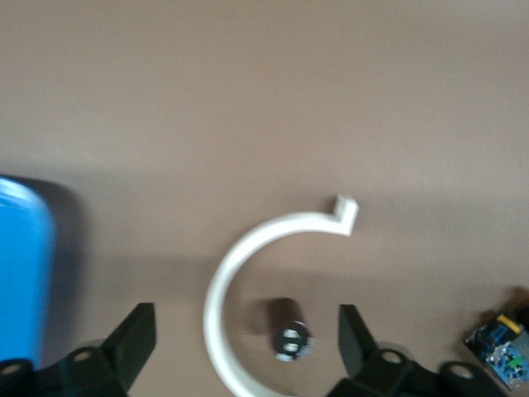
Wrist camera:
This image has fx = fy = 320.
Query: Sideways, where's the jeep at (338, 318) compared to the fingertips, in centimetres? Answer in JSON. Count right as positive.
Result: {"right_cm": null}
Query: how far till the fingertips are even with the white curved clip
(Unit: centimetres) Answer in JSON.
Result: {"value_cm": 7.1}
